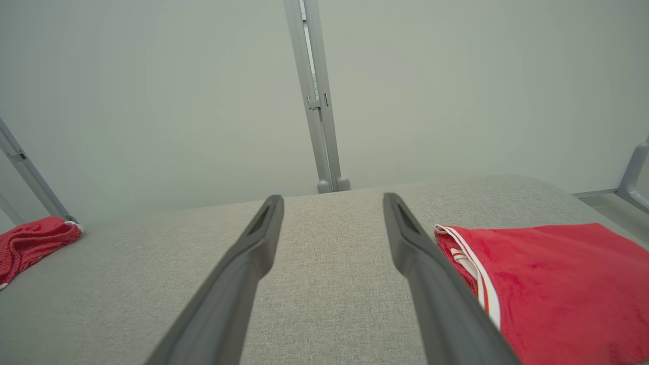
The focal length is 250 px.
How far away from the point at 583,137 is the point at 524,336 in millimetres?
841

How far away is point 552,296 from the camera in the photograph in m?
0.215

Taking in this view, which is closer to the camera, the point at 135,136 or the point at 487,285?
the point at 487,285

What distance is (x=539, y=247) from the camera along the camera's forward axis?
0.265 m

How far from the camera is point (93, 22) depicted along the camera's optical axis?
61.1cm

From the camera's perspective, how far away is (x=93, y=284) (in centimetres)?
34.4

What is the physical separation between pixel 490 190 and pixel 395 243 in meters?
0.419

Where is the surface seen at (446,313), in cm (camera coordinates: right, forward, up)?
(3.1, 6.2, -3.3)

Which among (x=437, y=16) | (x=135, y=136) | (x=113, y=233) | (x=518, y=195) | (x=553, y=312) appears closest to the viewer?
(x=553, y=312)

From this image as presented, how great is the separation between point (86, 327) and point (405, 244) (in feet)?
1.308

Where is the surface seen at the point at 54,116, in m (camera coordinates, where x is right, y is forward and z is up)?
(-0.834, 0.728, 0.200)

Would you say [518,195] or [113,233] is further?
[113,233]

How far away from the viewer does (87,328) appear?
278 millimetres

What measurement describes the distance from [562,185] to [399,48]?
0.697 meters

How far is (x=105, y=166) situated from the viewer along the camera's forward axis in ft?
2.632

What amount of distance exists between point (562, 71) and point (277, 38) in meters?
0.752

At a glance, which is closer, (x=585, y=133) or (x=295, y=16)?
(x=295, y=16)

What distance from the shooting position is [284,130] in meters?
0.733

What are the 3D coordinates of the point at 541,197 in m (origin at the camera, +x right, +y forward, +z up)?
(0.345, 0.386, -0.025)

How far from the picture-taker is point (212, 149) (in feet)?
2.515

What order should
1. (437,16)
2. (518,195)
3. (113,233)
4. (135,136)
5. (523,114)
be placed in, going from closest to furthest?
(518,195) → (113,233) → (437,16) → (523,114) → (135,136)

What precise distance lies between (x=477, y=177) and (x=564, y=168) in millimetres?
536

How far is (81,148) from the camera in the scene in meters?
0.775
